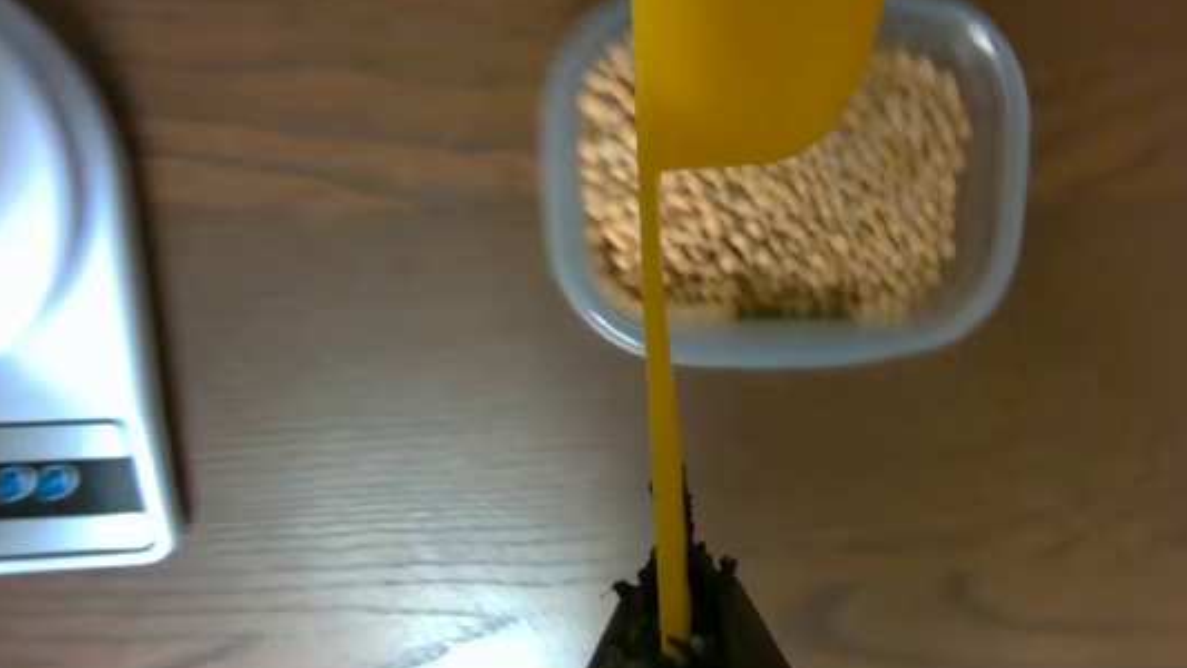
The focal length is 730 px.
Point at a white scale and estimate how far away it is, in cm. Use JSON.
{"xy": [70, 504], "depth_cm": 26.9}
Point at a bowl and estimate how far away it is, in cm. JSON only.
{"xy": [934, 23], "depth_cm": 23.8}
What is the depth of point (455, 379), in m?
0.301
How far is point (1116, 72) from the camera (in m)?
0.321
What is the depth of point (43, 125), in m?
0.229
